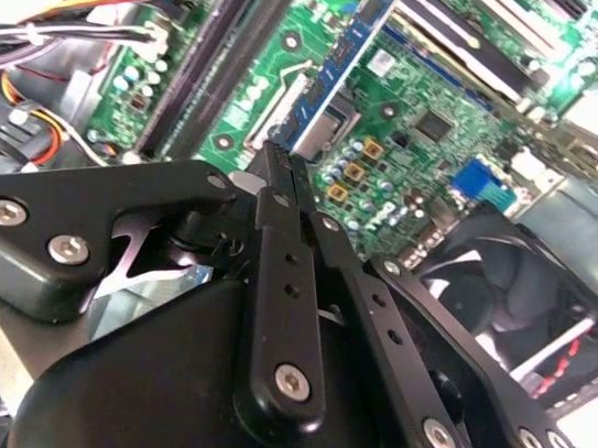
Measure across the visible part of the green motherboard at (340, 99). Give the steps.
Real span ≈ 29.4 cm
Opposite edges: (102, 99), (579, 99)
Apparent span = 579 - 102 = 477 px
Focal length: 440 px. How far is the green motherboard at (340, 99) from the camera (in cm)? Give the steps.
Distance = focal length · real span / apparent span = 440 · 29.4 / 477 = 27.1 cm
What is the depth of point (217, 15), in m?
0.244
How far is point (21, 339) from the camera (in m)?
0.070
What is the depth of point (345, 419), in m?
0.072
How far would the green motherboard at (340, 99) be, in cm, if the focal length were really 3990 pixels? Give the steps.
Distance = focal length · real span / apparent span = 3990 · 29.4 / 477 = 245.9 cm
